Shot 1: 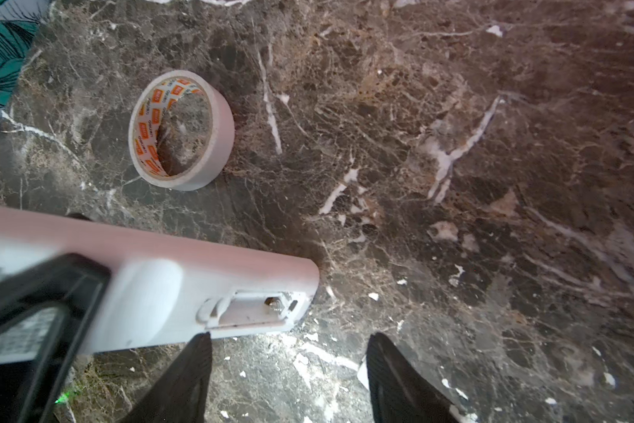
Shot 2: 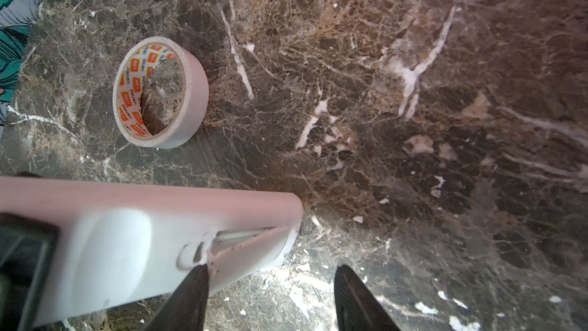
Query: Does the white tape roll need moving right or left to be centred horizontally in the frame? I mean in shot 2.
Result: Right
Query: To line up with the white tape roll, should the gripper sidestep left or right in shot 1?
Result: Left
